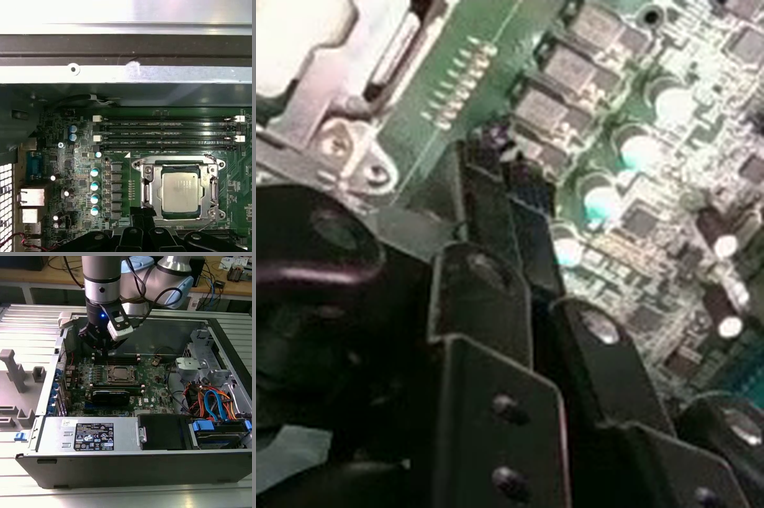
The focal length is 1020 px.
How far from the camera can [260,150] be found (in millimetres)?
223

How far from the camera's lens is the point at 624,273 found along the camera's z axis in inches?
9.66

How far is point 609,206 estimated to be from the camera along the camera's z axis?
0.227 m

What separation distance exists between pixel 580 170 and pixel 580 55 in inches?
1.19

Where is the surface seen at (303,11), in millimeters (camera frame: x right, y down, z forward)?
(-42, -49, 201)

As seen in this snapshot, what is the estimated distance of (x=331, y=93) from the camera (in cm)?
21.0

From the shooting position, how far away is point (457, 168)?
16.1 cm

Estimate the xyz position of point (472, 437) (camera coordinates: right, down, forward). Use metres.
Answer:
(-0.003, 0.016, 0.089)

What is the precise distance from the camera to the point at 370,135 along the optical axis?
218mm

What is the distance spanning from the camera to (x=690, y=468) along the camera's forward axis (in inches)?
4.08

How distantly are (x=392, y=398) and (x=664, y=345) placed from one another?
15.5cm

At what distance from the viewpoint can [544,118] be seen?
8.57 inches

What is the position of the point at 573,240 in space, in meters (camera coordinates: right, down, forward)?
(0.014, -0.003, 0.232)

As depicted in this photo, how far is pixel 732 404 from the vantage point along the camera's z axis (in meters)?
0.130

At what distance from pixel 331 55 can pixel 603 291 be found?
8.7 centimetres

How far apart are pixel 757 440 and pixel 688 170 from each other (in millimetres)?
117
